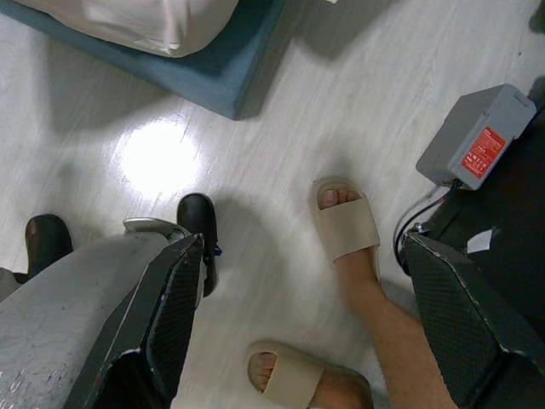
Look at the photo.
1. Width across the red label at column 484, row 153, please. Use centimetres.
About 4.6 cm.
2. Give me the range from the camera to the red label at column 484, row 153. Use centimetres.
About 60.5 cm.
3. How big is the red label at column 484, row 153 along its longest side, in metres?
About 0.079 m.
